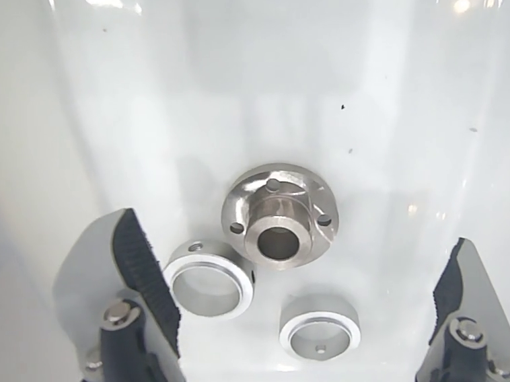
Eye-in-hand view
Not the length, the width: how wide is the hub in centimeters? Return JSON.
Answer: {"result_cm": 5.5}
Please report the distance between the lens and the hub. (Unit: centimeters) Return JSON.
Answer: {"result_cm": 13.3}
